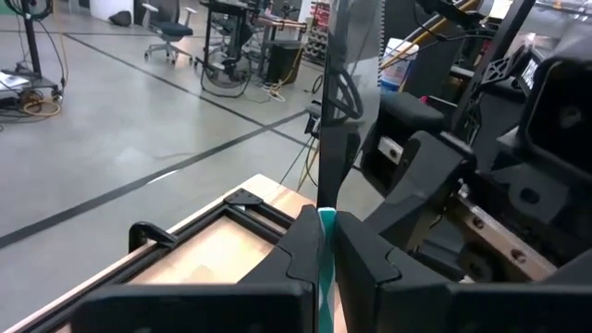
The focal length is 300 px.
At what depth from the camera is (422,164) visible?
14.0 centimetres

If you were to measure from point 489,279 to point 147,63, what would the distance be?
4.60 metres

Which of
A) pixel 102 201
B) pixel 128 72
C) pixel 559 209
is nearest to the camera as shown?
pixel 559 209

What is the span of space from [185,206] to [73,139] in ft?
3.56

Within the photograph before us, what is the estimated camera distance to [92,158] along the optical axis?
2005mm

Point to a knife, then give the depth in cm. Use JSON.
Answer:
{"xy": [349, 120], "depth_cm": 10.0}

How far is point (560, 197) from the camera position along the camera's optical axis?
12.1 centimetres

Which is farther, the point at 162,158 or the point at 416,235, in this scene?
the point at 162,158

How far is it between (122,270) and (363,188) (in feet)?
7.63

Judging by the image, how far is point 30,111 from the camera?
231.6 cm

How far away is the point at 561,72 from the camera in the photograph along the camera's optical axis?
115mm

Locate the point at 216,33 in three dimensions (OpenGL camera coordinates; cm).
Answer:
(-112.0, 185.2, -408.1)

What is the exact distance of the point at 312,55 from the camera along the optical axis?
5489 mm

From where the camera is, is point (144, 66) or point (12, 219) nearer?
point (12, 219)

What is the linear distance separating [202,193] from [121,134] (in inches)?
38.06

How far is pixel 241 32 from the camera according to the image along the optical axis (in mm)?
3795

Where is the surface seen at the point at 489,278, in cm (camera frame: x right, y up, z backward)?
(9.1, -5.3, -14.2)

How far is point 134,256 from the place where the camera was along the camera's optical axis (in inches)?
17.74
